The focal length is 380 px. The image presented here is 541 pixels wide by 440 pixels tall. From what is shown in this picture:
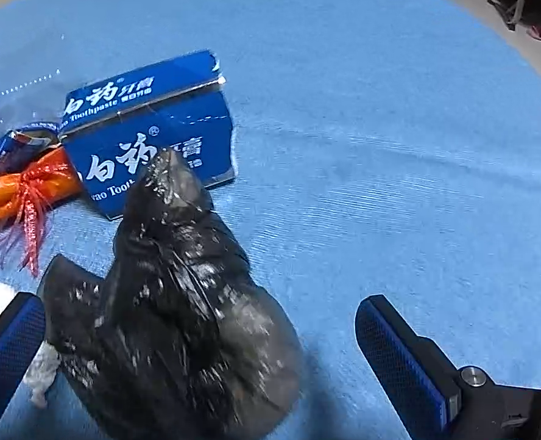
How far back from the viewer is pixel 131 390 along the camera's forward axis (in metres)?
0.111

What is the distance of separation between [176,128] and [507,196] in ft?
0.626

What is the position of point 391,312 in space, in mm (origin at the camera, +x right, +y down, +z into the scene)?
(35, 26, 102)

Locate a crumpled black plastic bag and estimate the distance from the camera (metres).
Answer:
(186,335), 0.111 metres

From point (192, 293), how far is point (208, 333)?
1.3cm

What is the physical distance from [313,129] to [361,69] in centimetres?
7.9

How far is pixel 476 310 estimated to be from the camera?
0.156 meters

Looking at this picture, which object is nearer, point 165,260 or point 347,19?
point 165,260

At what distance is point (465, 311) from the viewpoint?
0.513ft

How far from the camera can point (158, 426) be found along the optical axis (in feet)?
0.362

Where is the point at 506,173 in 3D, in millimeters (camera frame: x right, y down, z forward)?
(151, -24, 201)

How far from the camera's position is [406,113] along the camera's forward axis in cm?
23.1

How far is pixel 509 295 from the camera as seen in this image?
0.159m

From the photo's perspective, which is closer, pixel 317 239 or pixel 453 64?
pixel 317 239

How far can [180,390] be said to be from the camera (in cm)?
10.8

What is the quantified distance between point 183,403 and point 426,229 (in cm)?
14.0

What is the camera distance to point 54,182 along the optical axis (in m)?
0.177
